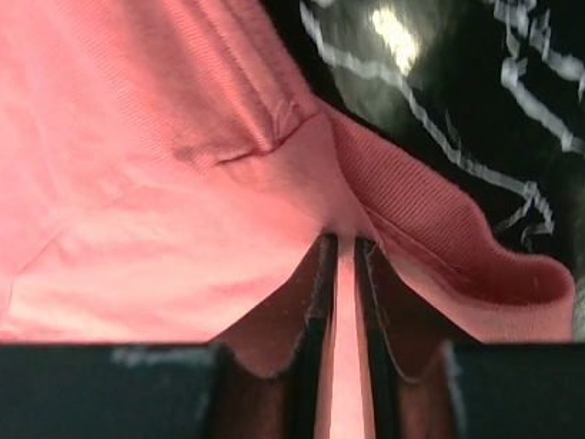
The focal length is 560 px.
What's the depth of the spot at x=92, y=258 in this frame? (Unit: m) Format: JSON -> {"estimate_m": 0.179}
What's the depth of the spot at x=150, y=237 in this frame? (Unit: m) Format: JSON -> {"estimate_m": 0.165}
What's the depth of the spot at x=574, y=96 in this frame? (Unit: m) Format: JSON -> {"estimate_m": 0.101}
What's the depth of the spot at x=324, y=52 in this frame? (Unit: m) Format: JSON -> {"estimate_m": 0.120}
